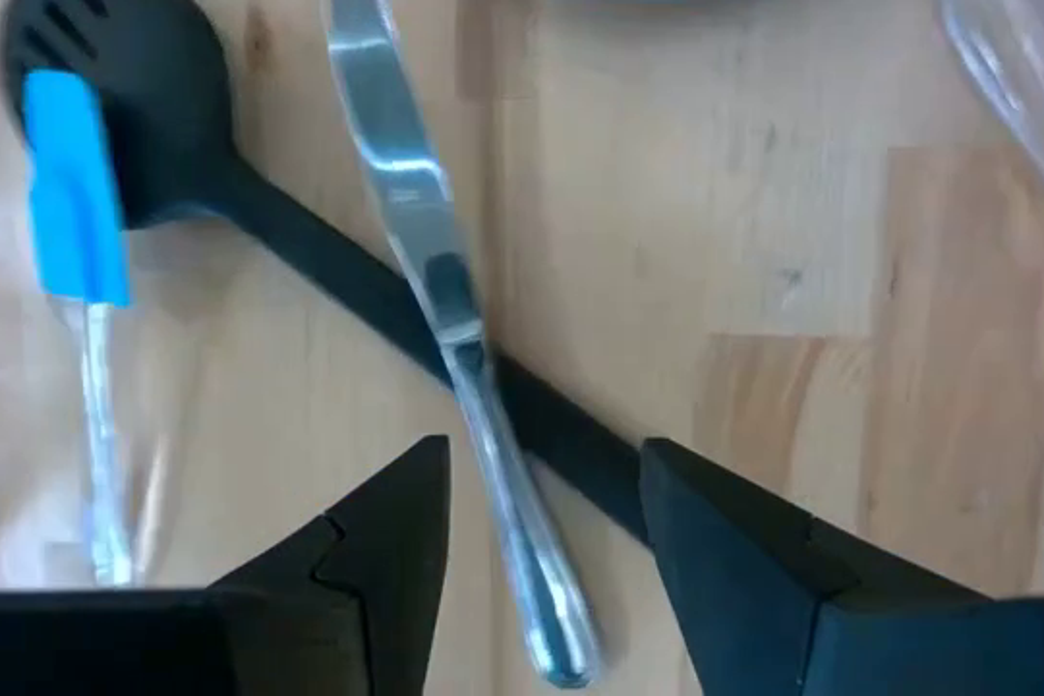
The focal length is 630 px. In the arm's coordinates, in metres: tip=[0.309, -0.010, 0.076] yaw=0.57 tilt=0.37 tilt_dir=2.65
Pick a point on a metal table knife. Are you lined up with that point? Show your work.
Metal table knife: pixel (447, 329)
Going straight down, the gripper lands at: (573, 416)
Offset right in the image ≈ -0.033 m
Offset up in the image ≈ 0.025 m
Image right, in the arm's axes = (cos(yaw), sin(yaw)) = (cos(0.57), sin(0.57)) = (0.842, 0.540)
Image up, in the arm's axes = (-sin(yaw), cos(yaw)) = (-0.540, 0.842)
Move = offset right · image right + offset up · image up = -0.033 · (0.842, 0.540) + 0.025 · (-0.540, 0.842) = (-0.041, 0.003) m
New position = tip + move = (0.309, -0.010) + (-0.041, 0.003) = (0.268, -0.007) m
Length of the move = √((-0.041)² + 0.003²) = 0.041 m
Lined up (within 0.02 m)? 0.041 ≥ 0.02, so no
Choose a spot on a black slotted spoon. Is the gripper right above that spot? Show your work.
Black slotted spoon: pixel (138, 97)
Going straight down, the gripper lands at: (573, 416)
Offset right in the image ≈ -0.112 m
Offset up in the image ≈ 0.086 m
Image right, in the arm's axes = (cos(yaw), sin(yaw)) = (cos(0.57), sin(0.57)) = (0.842, 0.540)
Image up, in the arm's axes = (-sin(yaw), cos(yaw)) = (-0.540, 0.842)
Move = offset right · image right + offset up · image up = -0.112 · (0.842, 0.540) + 0.086 · (-0.540, 0.842) = (-0.141, 0.012) m
New position = tip + move = (0.309, -0.010) + (-0.141, 0.012) = (0.168, 0.002) m
Length of the move = √((-0.141)² + 0.012²) = 0.142 m
Lined up (within 0.02 m)? 0.142 ≥ 0.02, so no
